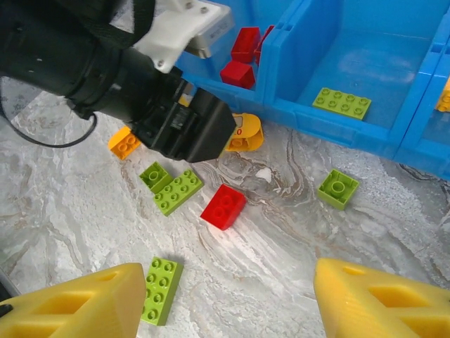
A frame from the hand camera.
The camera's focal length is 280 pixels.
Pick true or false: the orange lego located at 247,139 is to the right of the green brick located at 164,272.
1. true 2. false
1
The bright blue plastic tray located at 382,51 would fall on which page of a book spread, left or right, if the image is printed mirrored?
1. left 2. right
1
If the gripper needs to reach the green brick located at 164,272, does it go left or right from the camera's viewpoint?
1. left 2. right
1
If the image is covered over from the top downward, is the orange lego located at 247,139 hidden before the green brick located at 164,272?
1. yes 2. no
1
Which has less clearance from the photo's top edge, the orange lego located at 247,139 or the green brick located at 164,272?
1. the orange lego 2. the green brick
1
